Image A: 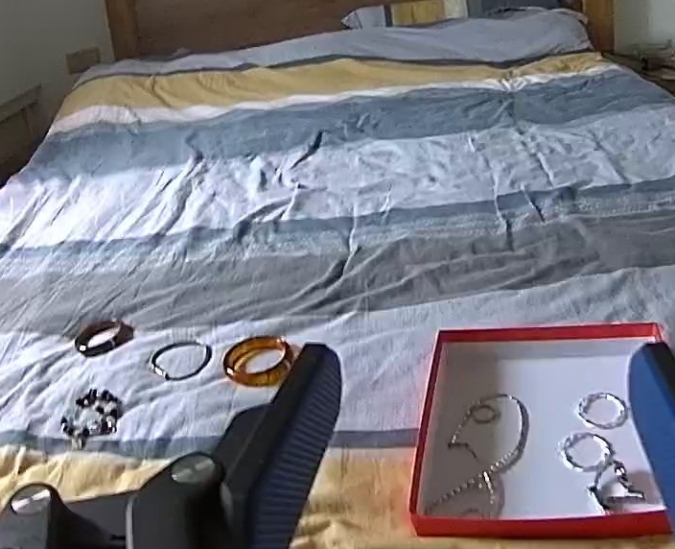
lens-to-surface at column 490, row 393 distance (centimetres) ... 51.4
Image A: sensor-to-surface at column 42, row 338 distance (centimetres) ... 71.4
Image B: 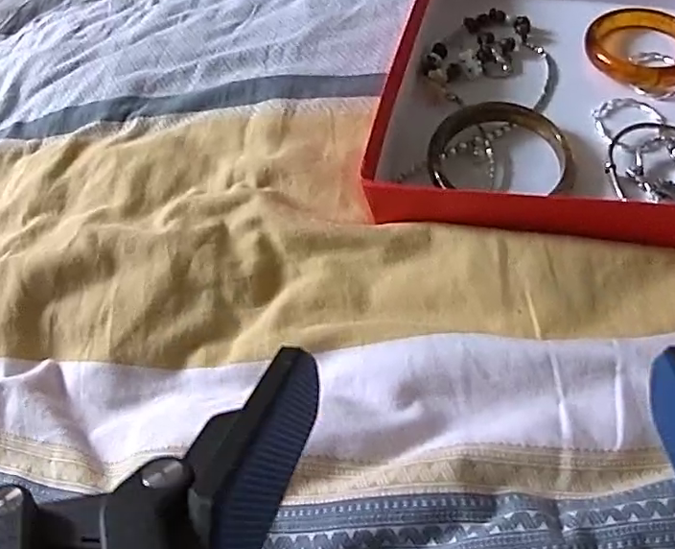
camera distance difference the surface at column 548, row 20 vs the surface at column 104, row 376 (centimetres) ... 7.2
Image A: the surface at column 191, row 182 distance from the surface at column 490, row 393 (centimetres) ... 78.1
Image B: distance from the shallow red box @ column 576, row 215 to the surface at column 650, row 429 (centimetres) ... 9.9
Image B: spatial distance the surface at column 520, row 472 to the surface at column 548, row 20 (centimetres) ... 28.9
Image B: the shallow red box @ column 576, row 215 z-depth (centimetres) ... 23.9
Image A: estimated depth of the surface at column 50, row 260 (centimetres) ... 90.9
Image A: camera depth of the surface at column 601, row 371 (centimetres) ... 49.8
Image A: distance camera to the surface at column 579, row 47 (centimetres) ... 153.2
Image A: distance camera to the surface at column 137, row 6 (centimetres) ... 196.1
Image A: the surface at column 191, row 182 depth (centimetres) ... 111.0
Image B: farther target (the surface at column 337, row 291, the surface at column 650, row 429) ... surface at column 337, row 291
